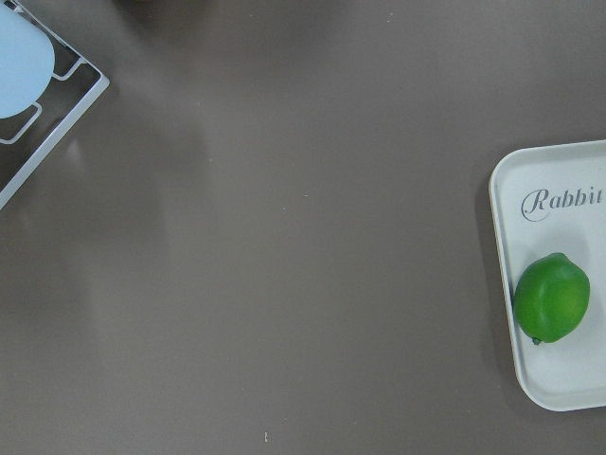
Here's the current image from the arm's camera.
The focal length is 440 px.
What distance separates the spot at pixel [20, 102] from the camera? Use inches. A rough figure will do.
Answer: 12
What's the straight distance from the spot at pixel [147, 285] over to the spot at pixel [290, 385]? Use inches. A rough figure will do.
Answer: 6
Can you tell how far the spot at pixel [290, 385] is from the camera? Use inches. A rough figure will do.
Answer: 15
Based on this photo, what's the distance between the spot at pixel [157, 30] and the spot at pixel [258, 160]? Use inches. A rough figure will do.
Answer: 6
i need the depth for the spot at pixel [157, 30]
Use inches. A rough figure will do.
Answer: 16
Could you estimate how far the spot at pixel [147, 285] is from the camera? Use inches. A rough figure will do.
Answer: 15
